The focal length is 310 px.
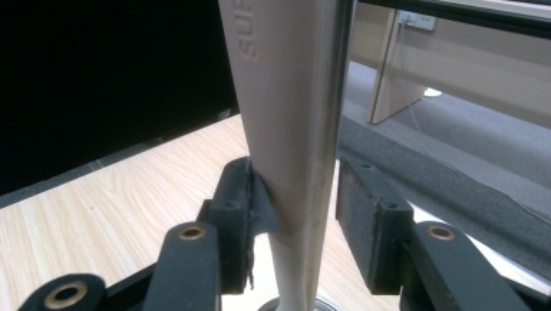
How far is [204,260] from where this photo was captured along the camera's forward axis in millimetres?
61

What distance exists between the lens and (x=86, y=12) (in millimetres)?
664

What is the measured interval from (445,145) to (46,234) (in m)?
2.070

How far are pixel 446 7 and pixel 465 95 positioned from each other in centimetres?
76.3

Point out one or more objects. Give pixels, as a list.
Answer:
- handle [280,123]

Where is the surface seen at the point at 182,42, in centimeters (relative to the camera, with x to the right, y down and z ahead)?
(-24.4, -29.9, 81.9)

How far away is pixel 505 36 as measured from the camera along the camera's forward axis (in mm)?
1413

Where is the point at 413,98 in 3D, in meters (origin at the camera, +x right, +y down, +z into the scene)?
(1.020, -0.423, 2.327)

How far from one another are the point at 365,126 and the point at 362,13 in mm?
703

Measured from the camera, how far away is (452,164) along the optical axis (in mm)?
1821

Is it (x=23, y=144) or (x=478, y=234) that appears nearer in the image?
(x=23, y=144)

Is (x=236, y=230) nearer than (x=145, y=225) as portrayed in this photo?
Yes

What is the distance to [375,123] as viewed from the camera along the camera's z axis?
7.002 feet

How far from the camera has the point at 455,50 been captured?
62.35 inches

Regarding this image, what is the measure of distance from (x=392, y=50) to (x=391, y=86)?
0.889 feet

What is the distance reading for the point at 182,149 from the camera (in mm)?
625

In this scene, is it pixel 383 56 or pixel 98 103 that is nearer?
pixel 98 103

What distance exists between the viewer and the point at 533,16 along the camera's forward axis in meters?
0.891
